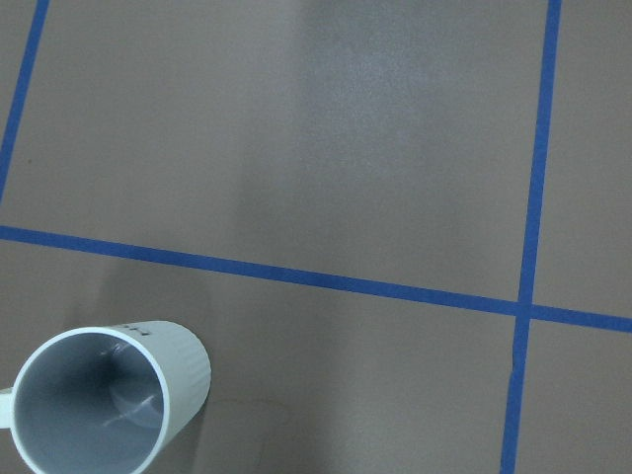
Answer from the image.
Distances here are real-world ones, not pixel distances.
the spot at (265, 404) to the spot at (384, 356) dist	3.6 inches.
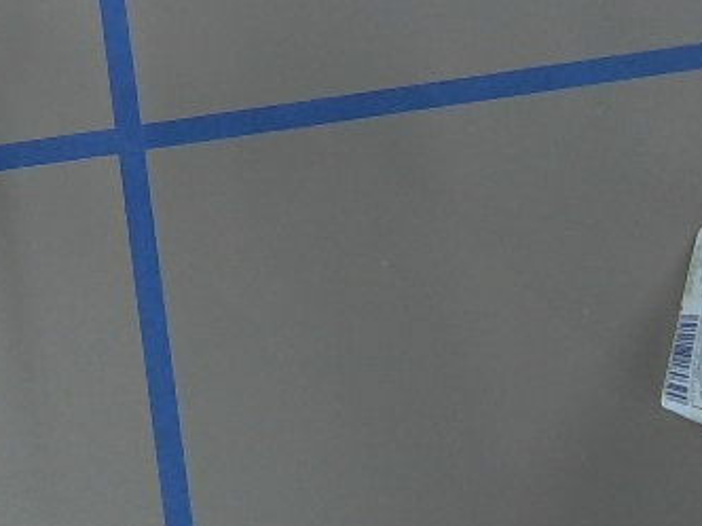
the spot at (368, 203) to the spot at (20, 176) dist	5.2 inches.
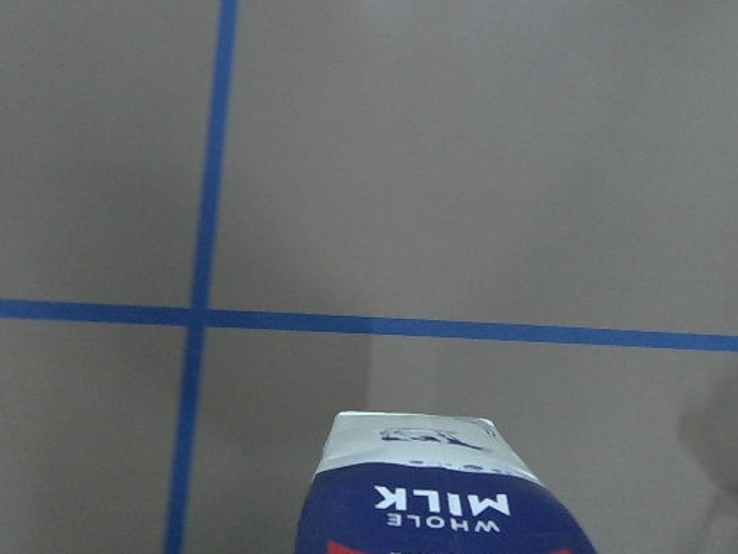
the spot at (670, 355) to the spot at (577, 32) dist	8.4 inches.
